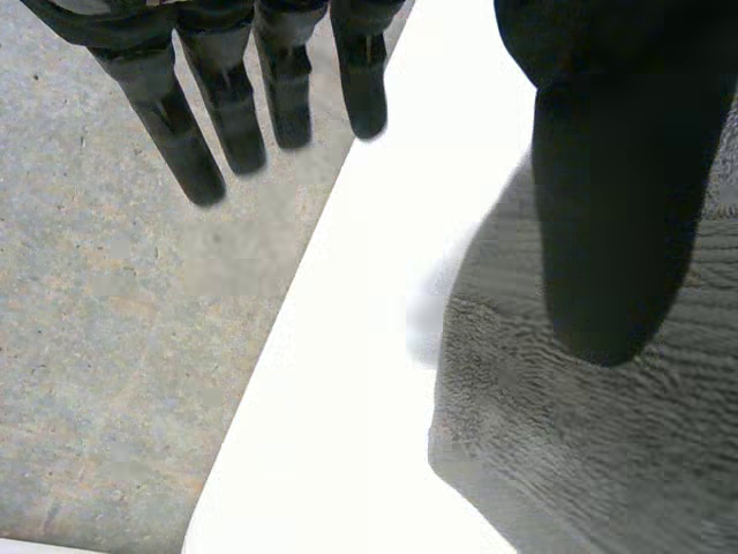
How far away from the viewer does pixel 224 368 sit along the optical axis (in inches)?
21.04

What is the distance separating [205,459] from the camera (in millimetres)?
531

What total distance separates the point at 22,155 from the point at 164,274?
17.5cm

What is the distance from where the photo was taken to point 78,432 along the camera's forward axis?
1.578ft

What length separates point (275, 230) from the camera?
54.8 cm

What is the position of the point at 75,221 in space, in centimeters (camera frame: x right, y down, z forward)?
(-30.6, -6.2, 46.7)

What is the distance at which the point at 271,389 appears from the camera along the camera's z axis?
0.481 meters

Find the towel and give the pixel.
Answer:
(599,439)

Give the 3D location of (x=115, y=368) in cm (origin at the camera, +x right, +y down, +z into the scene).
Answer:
(-27.7, 9.6, 49.1)

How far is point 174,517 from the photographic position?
52.3 cm

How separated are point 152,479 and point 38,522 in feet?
0.366

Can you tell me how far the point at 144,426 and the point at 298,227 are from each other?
0.941 ft

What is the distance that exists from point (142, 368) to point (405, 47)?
49.0cm

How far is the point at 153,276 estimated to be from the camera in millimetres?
500

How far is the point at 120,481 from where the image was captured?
19.66 inches
